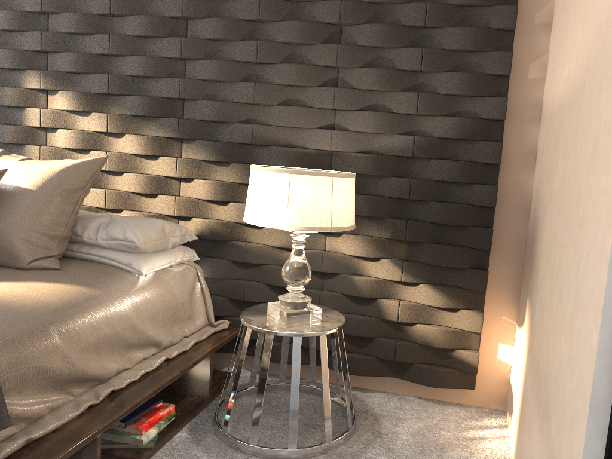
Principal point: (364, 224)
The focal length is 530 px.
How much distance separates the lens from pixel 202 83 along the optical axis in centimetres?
264

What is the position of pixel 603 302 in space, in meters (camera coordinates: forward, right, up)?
(1.04, 0.48, -0.15)

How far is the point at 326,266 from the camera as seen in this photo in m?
2.59

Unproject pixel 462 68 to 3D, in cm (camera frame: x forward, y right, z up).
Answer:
(241, 45, 72)

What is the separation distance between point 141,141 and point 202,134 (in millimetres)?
325

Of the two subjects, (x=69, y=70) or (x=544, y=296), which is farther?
(x=69, y=70)

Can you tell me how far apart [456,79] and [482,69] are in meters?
0.13

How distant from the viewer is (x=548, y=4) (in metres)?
2.37

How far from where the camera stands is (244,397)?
2.49 m

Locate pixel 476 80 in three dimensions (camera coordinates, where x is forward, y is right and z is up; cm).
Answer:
(238, 51, 65)

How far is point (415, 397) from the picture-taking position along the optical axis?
2651mm

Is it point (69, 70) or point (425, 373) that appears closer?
point (425, 373)

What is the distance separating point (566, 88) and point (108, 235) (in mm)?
1945

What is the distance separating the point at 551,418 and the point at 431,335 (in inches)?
43.7

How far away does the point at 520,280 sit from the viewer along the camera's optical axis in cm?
251

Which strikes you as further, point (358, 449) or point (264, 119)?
point (264, 119)

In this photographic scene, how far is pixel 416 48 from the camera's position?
7.90 feet

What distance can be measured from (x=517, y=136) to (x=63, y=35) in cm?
238

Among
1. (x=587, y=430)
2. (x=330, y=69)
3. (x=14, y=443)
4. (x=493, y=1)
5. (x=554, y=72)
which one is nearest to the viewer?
(x=587, y=430)

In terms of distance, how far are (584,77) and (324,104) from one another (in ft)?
4.36

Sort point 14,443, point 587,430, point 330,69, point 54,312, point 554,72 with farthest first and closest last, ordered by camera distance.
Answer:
point 330,69 > point 554,72 > point 54,312 > point 14,443 > point 587,430

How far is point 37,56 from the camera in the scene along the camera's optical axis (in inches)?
110

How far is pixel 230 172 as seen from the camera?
8.71ft
